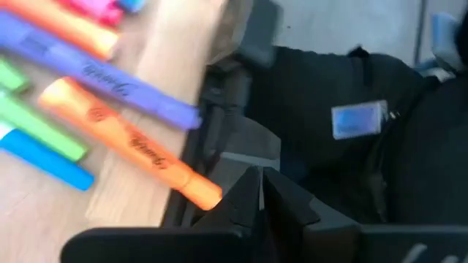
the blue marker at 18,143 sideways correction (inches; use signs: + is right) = -4.9
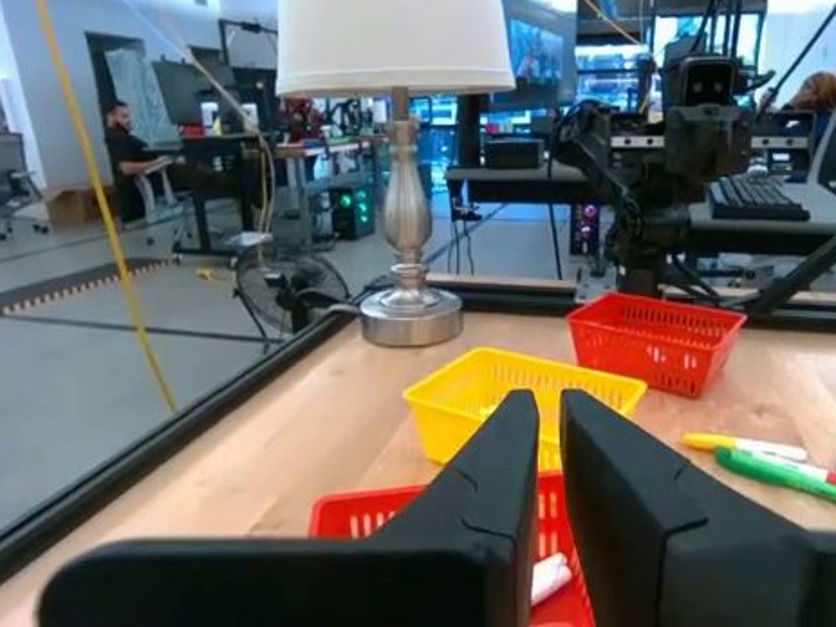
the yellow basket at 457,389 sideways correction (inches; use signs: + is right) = -1.4
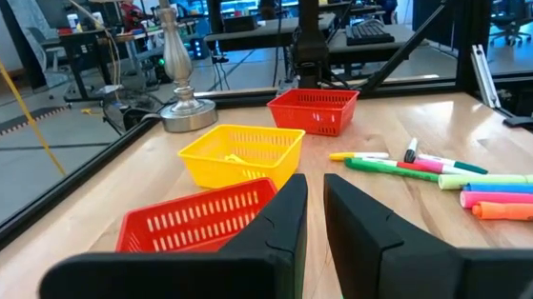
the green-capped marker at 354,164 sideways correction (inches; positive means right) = 3.8
